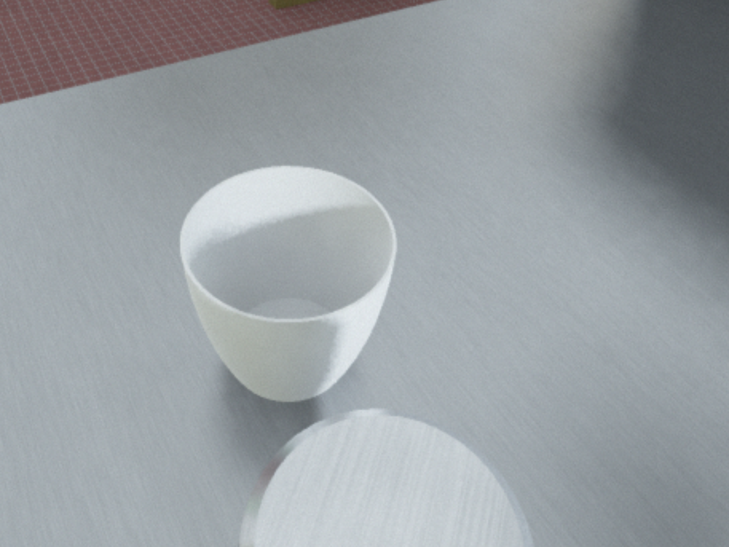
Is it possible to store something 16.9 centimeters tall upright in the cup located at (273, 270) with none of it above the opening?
no
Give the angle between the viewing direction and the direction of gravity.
41°
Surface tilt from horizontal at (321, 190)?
88°
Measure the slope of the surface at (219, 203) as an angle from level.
89°
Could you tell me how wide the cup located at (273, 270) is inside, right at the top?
8.6 centimeters
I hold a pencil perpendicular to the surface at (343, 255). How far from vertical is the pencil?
81°
